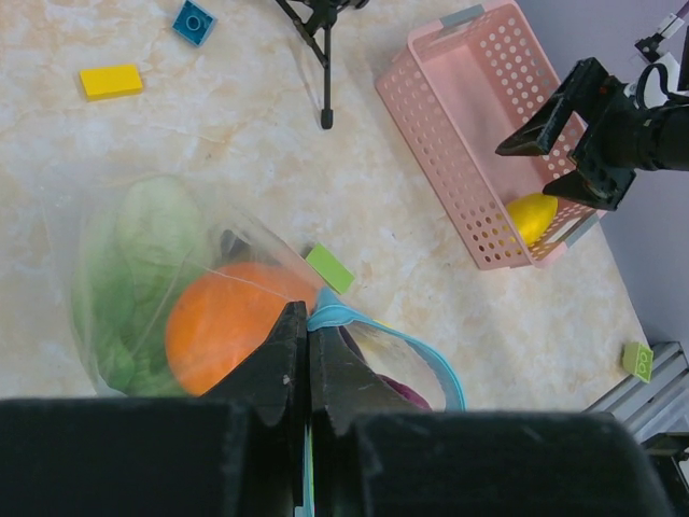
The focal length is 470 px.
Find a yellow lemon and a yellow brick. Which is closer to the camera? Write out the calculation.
Yellow lemon: at (532, 209), depth ~ 55.9 cm
Yellow brick: at (113, 81), depth ~ 42.3 cm
Compare the depths: 42.3 < 55.9
Closer to the camera: yellow brick
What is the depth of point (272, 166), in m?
0.488
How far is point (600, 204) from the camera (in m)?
0.517
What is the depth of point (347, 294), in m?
0.494
